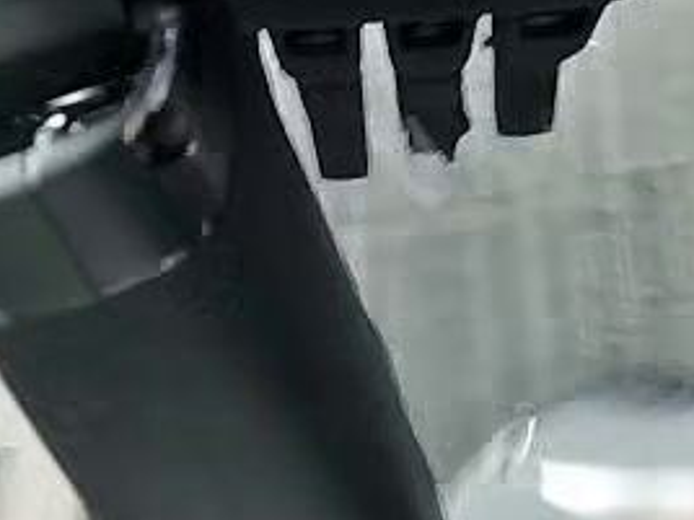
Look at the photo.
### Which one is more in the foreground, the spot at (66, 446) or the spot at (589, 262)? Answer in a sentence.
That would be the spot at (66, 446).

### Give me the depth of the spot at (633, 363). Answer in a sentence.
The camera is 64.1 centimeters from the spot at (633, 363).

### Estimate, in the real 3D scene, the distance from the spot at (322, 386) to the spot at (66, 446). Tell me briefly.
Around 2.8 centimeters.

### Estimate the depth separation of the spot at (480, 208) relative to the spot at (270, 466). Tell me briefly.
Approximately 62.4 centimeters.

